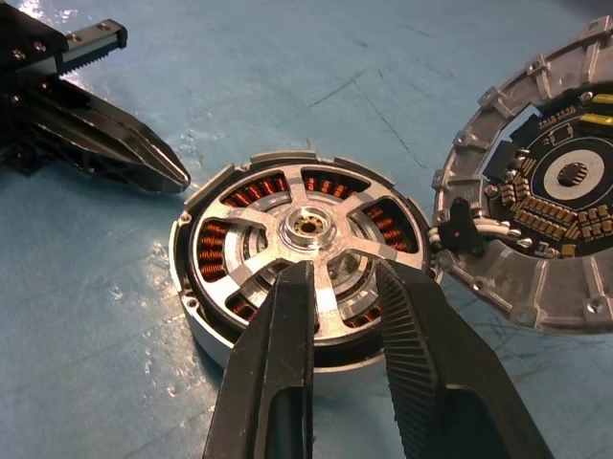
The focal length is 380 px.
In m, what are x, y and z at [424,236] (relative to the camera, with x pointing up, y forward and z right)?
(-0.002, 0.141, 0.045)

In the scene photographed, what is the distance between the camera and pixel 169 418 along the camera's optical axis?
0.12 m

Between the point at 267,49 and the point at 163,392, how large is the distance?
24.6 centimetres

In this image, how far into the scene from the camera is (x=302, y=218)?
14.1 centimetres

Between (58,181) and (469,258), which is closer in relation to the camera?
(469,258)

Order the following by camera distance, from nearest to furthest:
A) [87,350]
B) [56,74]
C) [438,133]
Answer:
[87,350], [56,74], [438,133]

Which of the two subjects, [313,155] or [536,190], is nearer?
[536,190]

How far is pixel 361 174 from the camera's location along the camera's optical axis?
0.16 metres

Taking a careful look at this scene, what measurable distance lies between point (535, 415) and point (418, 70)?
240 millimetres

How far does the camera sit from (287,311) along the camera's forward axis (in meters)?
0.08

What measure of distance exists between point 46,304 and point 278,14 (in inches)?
11.26

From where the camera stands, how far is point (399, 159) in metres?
0.22

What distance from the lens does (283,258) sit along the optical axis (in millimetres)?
131

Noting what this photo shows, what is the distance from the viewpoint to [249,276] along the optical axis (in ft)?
0.41

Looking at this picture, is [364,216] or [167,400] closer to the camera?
[167,400]

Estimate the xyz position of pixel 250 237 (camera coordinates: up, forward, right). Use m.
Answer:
(-0.002, 0.140, -0.020)

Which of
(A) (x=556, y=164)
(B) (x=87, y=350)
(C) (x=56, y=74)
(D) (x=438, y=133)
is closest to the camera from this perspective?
(A) (x=556, y=164)

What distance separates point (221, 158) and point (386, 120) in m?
0.11

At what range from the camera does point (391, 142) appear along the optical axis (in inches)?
8.94

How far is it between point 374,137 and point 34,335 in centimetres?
19.5

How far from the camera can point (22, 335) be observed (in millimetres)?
136

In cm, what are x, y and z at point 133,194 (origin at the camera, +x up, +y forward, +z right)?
(1.8, 18.1, -8.2)

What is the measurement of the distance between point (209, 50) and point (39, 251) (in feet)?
0.61
